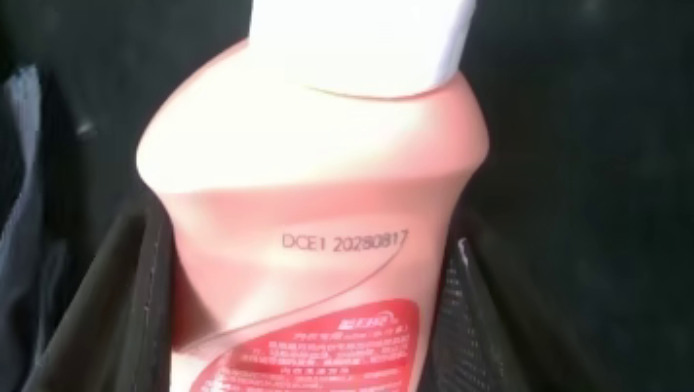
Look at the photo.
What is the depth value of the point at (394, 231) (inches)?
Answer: 4 inches
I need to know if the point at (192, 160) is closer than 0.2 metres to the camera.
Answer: yes
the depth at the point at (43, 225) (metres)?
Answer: 0.15 metres
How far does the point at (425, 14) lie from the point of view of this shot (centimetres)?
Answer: 11 centimetres
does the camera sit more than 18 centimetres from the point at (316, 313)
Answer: no
